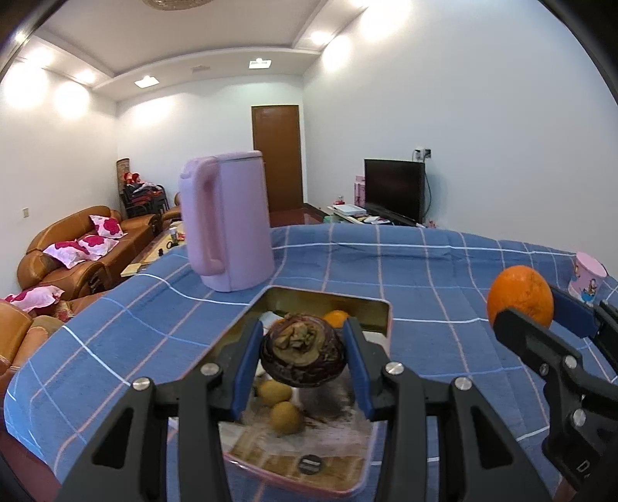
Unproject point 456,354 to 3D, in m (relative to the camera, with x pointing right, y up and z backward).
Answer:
(0.171, -0.100, -0.207)

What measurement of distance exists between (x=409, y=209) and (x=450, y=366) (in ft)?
5.30

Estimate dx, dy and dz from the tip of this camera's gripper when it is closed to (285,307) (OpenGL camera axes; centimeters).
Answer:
(-2.1, -2.0, -16.2)

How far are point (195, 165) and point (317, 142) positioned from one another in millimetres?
3682

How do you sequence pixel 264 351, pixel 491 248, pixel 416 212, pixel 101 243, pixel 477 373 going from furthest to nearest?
pixel 101 243 > pixel 416 212 > pixel 491 248 > pixel 477 373 > pixel 264 351

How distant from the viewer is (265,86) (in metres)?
3.37

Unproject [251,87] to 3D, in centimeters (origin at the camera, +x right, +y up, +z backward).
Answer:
(-91.7, 317.2, -330.4)

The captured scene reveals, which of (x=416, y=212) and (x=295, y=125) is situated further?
(x=295, y=125)

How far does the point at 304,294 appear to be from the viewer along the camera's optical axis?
0.898 feet

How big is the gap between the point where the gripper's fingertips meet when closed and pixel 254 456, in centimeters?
11.5

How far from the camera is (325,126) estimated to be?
300.7 cm

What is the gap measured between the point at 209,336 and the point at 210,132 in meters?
4.21

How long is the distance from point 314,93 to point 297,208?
85.81 inches

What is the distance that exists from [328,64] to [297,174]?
215.6 cm

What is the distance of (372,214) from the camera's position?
6.699 feet

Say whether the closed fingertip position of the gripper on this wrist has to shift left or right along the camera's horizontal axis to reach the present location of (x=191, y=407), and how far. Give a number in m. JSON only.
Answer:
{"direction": "left", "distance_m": 0.033}

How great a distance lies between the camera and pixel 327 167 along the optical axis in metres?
3.26

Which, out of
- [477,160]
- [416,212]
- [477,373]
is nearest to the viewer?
[477,373]

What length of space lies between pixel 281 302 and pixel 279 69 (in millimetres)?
4494

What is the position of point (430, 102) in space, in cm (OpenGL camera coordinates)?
(92.0, 115.7, -121.6)

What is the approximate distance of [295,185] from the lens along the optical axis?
13.983ft

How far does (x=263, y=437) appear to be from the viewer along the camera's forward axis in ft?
0.48

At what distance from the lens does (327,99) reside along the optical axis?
2732 mm

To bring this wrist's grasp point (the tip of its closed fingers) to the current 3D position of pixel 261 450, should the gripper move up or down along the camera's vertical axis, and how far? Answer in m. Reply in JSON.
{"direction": "down", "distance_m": 0.107}

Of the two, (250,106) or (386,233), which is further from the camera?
(250,106)

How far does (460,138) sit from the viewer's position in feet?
3.57

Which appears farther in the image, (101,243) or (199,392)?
(101,243)
